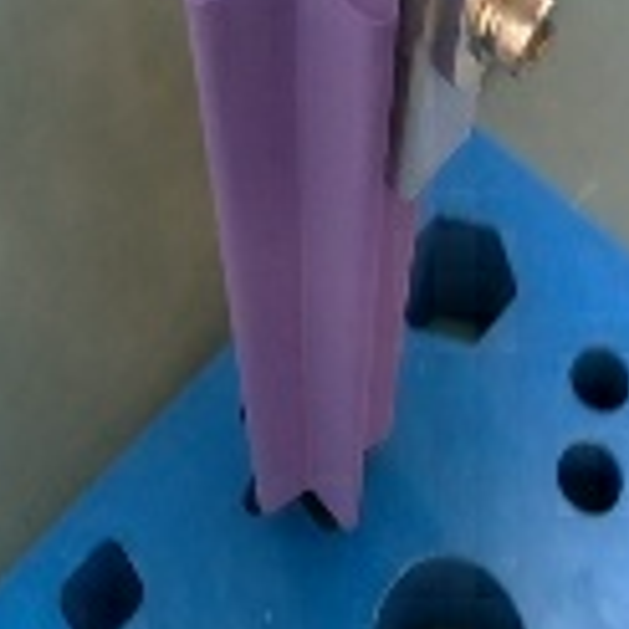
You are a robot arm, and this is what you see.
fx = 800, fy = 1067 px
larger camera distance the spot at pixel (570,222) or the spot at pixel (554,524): spot at pixel (570,222)
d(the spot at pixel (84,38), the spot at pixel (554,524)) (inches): 8.1
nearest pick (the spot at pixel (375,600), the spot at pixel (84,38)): spot at pixel (375,600)
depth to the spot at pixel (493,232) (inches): 11.4
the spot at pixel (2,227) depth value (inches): 11.0
